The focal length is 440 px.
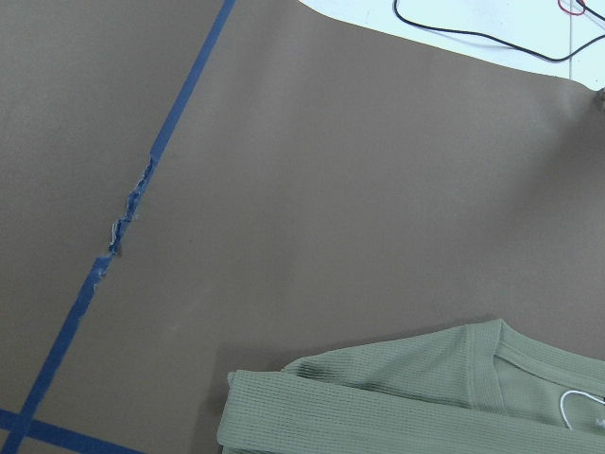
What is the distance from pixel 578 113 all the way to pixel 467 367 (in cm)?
27.0

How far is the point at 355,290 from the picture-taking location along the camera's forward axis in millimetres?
320

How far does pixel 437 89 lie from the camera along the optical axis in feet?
1.327

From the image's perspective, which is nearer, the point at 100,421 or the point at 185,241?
the point at 100,421

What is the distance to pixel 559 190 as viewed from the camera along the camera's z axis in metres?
0.374

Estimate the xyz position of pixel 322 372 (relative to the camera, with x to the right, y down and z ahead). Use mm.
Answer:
(13, 96, 296)

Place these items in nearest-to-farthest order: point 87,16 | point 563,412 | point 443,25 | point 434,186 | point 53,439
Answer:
point 53,439 → point 563,412 → point 434,186 → point 87,16 → point 443,25

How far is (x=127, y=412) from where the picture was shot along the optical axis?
27.4cm

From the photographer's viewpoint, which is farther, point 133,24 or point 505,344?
point 133,24

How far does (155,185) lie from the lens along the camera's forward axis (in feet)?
1.109

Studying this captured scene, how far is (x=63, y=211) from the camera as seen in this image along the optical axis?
0.322m

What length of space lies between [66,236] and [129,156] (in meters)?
0.077

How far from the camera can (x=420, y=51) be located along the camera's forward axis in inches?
16.58

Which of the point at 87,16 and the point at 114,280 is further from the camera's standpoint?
the point at 87,16

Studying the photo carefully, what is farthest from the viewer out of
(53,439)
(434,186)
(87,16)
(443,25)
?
(443,25)

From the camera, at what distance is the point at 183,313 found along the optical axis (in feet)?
0.990

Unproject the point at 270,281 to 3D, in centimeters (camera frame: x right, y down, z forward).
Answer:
(-2.3, 3.7, 31.7)

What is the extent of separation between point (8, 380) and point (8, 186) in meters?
0.141

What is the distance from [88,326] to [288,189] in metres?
0.172

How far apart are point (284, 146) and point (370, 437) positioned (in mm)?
226

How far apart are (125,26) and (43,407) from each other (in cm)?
32.0

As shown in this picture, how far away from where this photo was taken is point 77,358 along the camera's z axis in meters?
0.284

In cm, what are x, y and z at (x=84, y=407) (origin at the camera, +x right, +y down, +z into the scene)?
(-13.6, 11.1, 27.3)
